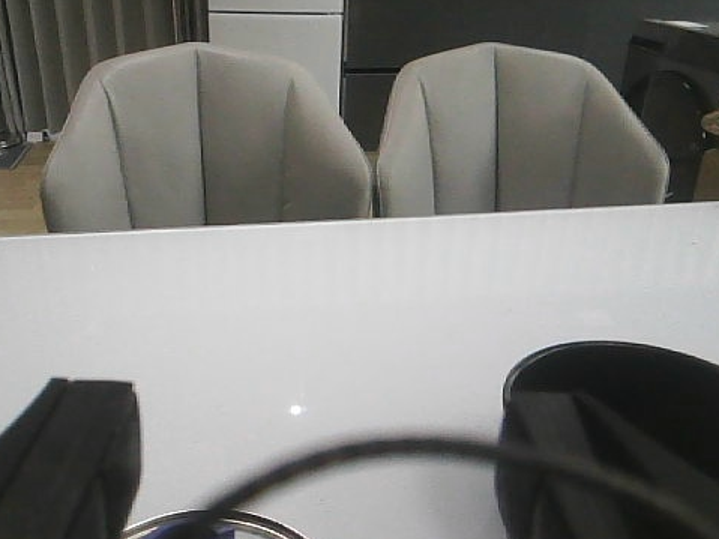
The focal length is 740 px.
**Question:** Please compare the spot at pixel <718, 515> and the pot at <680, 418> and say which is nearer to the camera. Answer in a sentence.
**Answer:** That would be the spot at pixel <718, 515>.

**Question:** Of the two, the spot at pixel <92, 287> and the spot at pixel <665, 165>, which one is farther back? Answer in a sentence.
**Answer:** My answer is the spot at pixel <665, 165>.

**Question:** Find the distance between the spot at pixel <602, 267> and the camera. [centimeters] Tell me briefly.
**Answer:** Approximately 83.9cm.

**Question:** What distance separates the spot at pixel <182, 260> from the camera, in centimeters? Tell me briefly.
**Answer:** Roughly 80.5cm.

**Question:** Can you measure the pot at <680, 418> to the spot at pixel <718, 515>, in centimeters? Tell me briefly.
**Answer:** 45.7cm or so.

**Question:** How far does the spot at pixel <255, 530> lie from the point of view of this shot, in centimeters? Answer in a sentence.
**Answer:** The spot at pixel <255, 530> sits about 45.3cm away.

